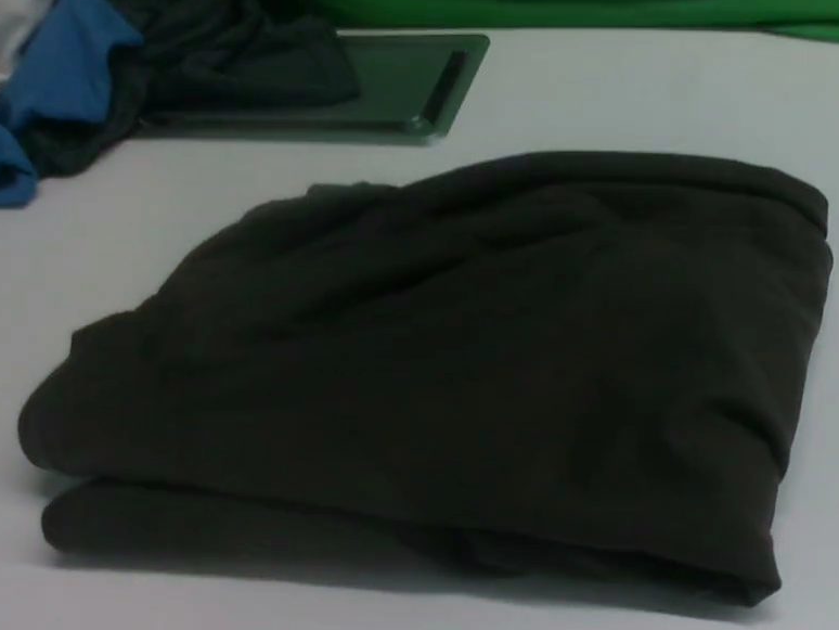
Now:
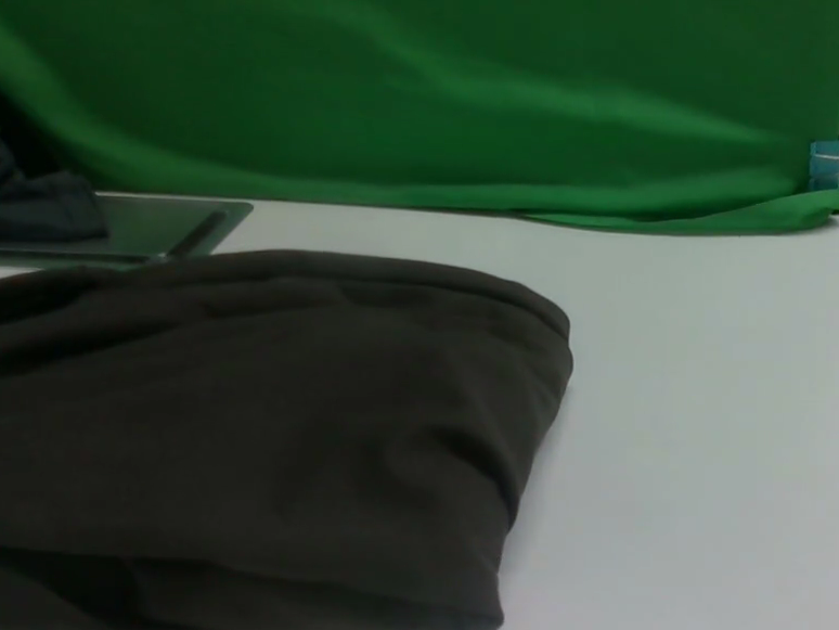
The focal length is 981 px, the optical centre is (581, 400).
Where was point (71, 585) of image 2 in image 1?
[418, 537]
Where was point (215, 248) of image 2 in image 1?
[462, 106]
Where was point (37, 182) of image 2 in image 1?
[287, 34]
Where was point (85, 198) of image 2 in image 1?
[333, 48]
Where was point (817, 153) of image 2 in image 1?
out of view
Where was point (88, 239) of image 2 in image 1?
[345, 101]
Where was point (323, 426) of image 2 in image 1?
[607, 390]
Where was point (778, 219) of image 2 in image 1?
out of view
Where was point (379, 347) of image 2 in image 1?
[648, 288]
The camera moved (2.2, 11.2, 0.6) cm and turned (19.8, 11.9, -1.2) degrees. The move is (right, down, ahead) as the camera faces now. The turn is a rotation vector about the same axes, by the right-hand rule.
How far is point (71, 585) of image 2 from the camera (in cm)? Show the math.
Same point in image 1: (418, 537)
Lens distortion: small
Without the rotation = (418, 537) rotated by (-19.8, -11.9, 1.2) degrees = (153, 933)
Shift in y = 933 - 585 = 348 px
Pixels from centre = 933 - 400 = 533 px
Depth = (focal length × move down - pixels from centre × move ahead) / shift = (981 × 11.2 - 533 × 0.6) / 348 = (10987.2 - 319.8) / 348 = 10667.4 / 348 = 30.7 cm
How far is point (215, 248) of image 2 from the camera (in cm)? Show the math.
Same point in image 1: (462, 106)
Lens distortion: small
Without the rotation = (462, 106) rotated by (-19.8, -11.9, 1.2) degrees = (257, 445)
Shift in y = 445 - 248 = 197 px
Pixels from centre = 445 - 400 = 45 px
Depth = (focal length × move down - pixels from centre × move ahead) / shift = (981 × 11.2 - 45 × 0.6) / 197 = (10987.2 - 27) / 197 = 10960.2 / 197 = 55.6 cm
